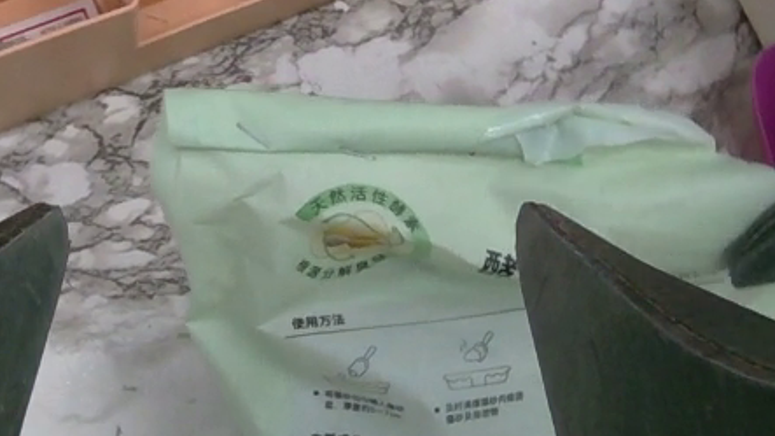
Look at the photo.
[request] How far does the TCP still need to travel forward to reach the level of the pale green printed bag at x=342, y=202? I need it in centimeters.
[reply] It's 5.7 cm.
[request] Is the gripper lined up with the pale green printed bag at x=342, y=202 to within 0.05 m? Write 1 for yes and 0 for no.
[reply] 0
